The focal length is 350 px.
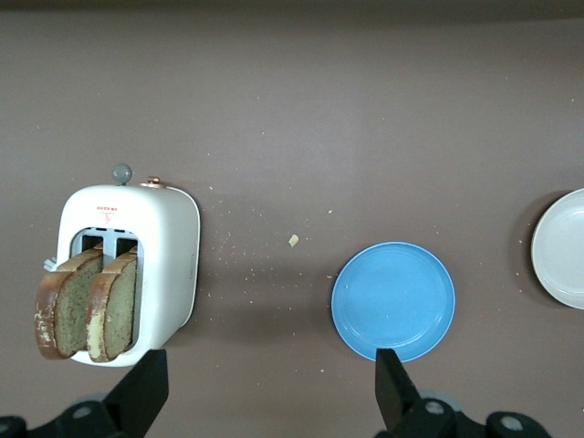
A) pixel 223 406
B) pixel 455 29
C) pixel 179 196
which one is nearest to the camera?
pixel 179 196

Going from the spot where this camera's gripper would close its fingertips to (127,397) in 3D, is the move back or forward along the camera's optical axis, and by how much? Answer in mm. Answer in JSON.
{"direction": "back", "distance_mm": 50}

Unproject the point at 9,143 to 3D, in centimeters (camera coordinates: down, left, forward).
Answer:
(-12.8, 46.2, 56.7)

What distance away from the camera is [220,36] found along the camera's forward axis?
55.6 cm

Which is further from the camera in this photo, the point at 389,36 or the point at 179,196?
the point at 389,36

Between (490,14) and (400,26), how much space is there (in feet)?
0.473

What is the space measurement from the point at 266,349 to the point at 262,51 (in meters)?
0.486

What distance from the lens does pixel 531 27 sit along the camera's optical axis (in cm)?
55.7

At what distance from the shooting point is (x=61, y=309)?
1.176 ft

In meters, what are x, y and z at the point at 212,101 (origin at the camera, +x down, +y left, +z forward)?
(-0.194, 0.132, 0.563)

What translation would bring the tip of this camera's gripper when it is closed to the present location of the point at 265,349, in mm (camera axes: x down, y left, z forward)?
(149, 38, 427)

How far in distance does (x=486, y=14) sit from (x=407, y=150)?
0.808 ft

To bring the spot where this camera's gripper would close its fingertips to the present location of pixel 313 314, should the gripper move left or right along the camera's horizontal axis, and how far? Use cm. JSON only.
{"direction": "right", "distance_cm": 4.1}

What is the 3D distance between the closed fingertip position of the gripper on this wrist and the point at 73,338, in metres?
0.329

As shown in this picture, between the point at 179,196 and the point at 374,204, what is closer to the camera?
the point at 179,196

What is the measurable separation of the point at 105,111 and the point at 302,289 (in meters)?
0.429

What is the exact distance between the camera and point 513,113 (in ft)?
1.856

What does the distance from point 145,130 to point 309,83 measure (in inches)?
10.78

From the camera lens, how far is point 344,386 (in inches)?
23.44

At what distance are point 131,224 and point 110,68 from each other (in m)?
0.304

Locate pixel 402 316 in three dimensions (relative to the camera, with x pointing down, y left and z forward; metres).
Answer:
(0.154, -0.178, 0.581)

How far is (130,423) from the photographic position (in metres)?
0.116

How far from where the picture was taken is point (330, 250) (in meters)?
0.580

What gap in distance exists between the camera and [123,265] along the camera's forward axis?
38.9 centimetres

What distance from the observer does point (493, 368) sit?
0.594 meters

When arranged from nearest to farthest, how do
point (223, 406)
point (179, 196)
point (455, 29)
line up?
point (179, 196) → point (455, 29) → point (223, 406)
